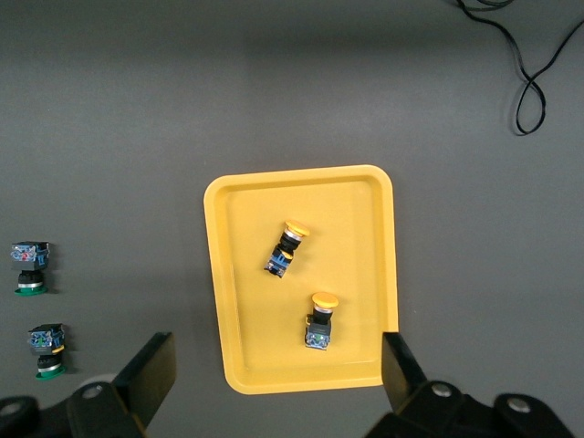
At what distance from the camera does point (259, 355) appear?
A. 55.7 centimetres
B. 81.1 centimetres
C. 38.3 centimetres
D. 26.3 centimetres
A
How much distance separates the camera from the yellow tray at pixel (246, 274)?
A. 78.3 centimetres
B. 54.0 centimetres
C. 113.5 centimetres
B
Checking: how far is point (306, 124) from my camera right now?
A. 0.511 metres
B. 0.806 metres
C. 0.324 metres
A
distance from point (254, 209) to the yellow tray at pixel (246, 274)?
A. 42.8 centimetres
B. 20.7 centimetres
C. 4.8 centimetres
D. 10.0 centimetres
D
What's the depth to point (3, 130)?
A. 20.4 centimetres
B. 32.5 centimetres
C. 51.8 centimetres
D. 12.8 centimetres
C
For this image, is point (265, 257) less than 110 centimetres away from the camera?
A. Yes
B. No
A
